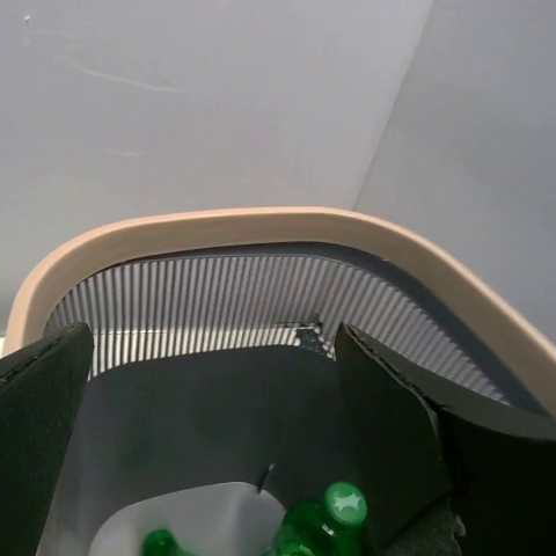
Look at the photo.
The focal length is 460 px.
Robot, how far are your fingertips from the green bottle at (326, 527)?
(A) 101.5 cm
(B) 47.5 cm
(C) 10.4 cm
(D) 22.2 cm
D
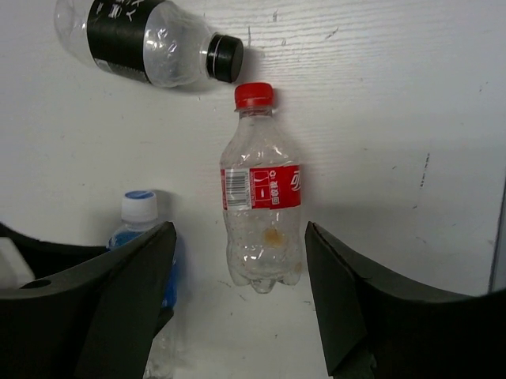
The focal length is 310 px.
Robot, how far are your fingertips from the black label?
(A) 55.0 cm
(B) 16.8 cm
(C) 30.4 cm
B
